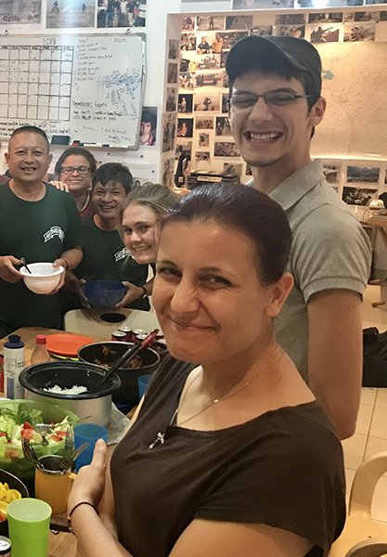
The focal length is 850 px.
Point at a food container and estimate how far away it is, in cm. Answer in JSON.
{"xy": [68, 380], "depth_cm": 194.2}
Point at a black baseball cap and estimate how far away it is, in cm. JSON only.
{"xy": [276, 55], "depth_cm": 158.8}
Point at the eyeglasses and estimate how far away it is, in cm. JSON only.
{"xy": [267, 98], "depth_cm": 162.6}
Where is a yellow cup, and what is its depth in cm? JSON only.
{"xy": [53, 483], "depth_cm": 159.5}
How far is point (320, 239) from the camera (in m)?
1.509
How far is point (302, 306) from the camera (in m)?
1.563
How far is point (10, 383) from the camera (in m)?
1.969
